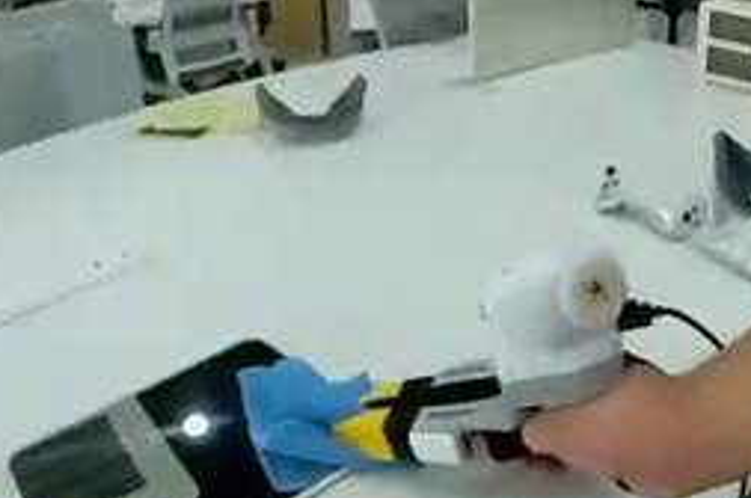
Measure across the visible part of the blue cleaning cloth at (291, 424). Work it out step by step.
Real size ~ 7.6 cm
Edge pixels: (249, 435), (361, 407)
Apparent size = sqrt((361 - 249)**2 + (435 - 407)**2) = 115 px
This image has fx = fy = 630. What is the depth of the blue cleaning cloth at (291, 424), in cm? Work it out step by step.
Distance = focal length * real size / apparent size = 630 * 7.6 / 115 = 41.6 cm
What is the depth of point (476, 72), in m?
1.22
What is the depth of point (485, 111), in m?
1.06
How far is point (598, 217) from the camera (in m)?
0.68
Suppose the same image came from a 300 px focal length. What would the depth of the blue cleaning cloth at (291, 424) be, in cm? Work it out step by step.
Distance = focal length * real size / apparent size = 300 * 7.6 / 115 = 19.8 cm
